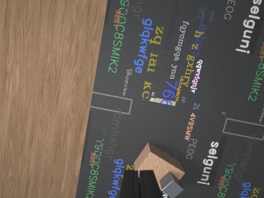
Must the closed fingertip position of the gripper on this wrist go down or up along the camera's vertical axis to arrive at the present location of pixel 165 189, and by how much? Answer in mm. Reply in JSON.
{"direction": "down", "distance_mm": 108}

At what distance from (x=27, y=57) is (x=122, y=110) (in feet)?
2.720

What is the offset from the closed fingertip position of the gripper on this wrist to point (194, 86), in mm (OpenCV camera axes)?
(123, -77, 236)

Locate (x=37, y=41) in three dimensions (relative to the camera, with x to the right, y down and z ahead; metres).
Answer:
(-0.511, -0.308, 0.894)

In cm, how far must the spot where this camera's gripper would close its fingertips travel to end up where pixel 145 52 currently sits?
26.6

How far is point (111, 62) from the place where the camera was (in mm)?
324

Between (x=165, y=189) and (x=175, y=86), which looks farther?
(x=175, y=86)

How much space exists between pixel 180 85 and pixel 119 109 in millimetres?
133

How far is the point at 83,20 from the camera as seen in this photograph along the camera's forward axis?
879 mm

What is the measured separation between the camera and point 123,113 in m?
0.341

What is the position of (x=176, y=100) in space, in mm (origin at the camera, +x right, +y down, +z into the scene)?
(90, 2, 338)

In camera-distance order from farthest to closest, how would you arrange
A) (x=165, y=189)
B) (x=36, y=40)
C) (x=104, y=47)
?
1. (x=36, y=40)
2. (x=104, y=47)
3. (x=165, y=189)

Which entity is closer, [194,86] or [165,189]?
[165,189]

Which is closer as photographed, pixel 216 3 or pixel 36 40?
pixel 216 3

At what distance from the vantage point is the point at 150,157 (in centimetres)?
31.1

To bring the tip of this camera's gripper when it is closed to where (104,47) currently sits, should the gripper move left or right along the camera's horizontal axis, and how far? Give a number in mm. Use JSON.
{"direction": "left", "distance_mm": 57}

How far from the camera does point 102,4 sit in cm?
86.7

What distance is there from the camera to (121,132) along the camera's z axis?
34.8 centimetres

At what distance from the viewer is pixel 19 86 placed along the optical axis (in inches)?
36.66

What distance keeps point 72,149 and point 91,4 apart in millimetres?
819

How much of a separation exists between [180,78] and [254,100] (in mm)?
161

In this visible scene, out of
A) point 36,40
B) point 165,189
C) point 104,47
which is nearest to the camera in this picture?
point 165,189

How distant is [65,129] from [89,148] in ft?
2.279

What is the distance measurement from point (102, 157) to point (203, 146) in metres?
0.216

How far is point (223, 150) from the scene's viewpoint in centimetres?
35.6

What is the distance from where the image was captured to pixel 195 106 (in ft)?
1.117

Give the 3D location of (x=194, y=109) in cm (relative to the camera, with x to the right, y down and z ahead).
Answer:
(12.9, 2.2, 34.1)
